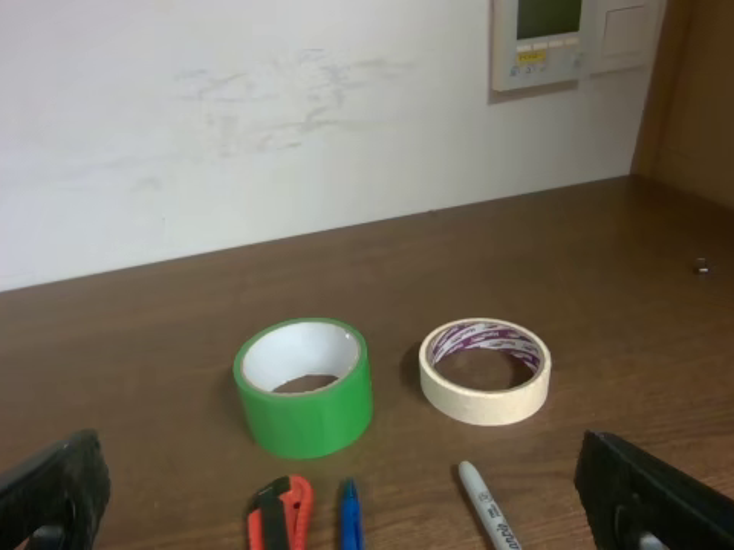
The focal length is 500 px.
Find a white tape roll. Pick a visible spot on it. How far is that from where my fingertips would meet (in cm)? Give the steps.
Where the fingertips would meet: at (344, 455), depth ≈ 9.5 cm
White tape roll: at (477, 407), depth ≈ 32.2 cm
Ahead = object depth − fingertip depth = 32.2 − 9.5 = 22.7 cm
Right of the fingertips ≈ 8.6 cm
Down from the fingertips ≈ 5.2 cm
Distance = √(ahead² + right² + down²) = √(22.7² + 8.6² + 5.2²) = 24.8 cm
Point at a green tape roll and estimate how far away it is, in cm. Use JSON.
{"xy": [305, 425], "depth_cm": 30.6}
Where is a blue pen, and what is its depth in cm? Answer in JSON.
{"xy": [352, 529], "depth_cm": 26.2}
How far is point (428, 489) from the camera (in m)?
0.289
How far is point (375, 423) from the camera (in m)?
0.340
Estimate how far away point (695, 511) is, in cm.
6.5
